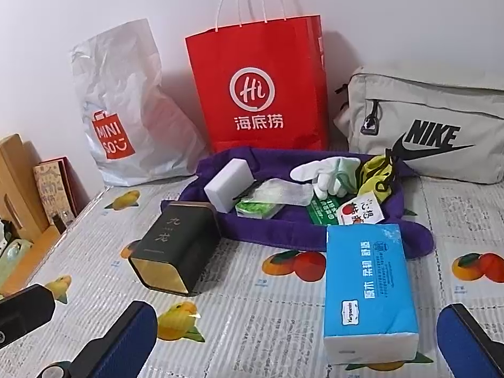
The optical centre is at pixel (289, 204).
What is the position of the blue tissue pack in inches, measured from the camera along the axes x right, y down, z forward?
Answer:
(2.6, 3.7, 11.2)
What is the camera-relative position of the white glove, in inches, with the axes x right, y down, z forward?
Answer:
(2.2, -2.1, 20.0)
